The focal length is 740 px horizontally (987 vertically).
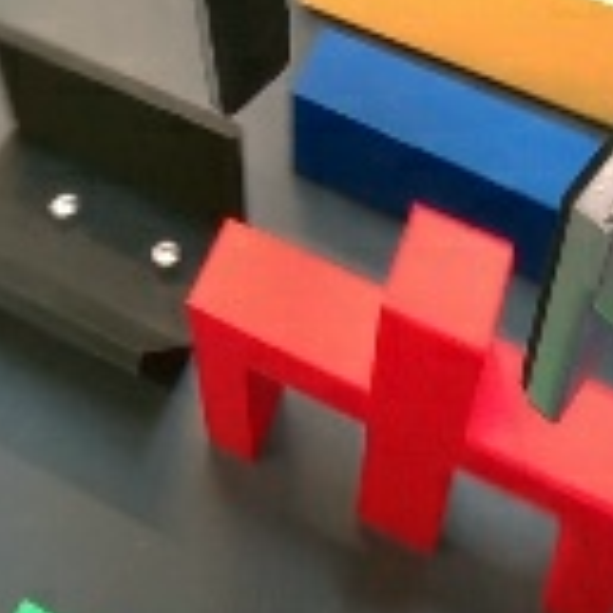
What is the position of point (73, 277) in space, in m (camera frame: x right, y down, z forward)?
(-0.098, -0.009, 0.322)

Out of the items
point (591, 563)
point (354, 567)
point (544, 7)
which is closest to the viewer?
point (591, 563)

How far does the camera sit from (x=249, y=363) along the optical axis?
9.68 inches

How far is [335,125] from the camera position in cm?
33.1

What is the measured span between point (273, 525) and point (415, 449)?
0.070 meters

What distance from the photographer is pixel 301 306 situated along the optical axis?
0.240 metres

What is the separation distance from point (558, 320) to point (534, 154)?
0.203 metres

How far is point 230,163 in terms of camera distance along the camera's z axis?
0.309 metres

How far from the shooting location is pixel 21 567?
26.9cm

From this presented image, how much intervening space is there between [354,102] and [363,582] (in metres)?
0.155

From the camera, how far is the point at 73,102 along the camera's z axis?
0.327 metres

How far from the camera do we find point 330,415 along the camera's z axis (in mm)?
299

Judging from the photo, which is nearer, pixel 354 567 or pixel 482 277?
pixel 482 277

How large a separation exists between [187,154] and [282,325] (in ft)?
0.342

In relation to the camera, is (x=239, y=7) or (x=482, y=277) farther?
(x=482, y=277)

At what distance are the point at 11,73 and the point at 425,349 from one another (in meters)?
0.224

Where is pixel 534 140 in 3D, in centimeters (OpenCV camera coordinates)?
(9.9, -5.4, 31.9)

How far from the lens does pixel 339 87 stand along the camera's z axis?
0.332 meters

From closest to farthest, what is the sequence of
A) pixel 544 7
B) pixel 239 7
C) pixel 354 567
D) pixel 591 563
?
pixel 239 7, pixel 591 563, pixel 354 567, pixel 544 7

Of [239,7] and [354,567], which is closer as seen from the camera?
[239,7]

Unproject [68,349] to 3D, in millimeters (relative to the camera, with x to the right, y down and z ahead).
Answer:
(-98, 14, 312)

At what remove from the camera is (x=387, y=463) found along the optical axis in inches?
9.67

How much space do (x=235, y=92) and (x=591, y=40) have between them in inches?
9.36
